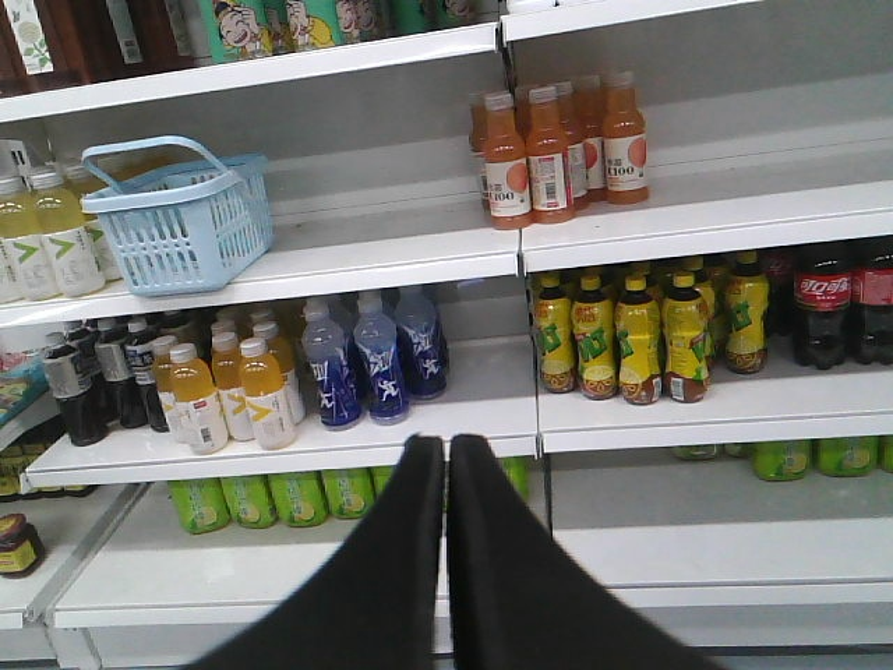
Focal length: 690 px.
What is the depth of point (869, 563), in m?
1.050
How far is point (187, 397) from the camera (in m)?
1.107
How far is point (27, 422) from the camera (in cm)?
128.6
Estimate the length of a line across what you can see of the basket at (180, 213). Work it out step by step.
Physical size ≈ 25.8 cm
Edge pixels: (99, 221), (269, 205)
Apparent size = √((269 - 99)² + (221 - 205)²) = 171 px
